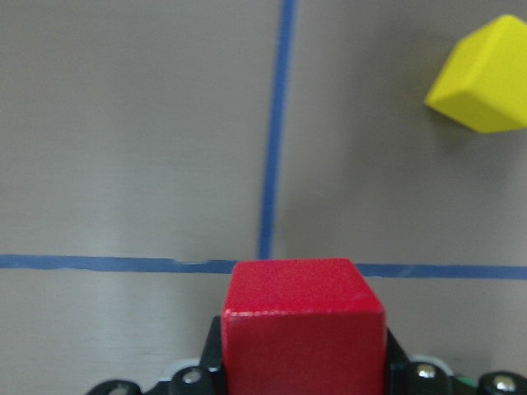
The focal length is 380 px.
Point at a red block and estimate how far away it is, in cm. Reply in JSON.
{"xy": [305, 321], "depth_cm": 11.3}
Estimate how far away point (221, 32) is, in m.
0.257
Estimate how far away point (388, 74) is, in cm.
26.4
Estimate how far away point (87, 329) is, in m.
0.268
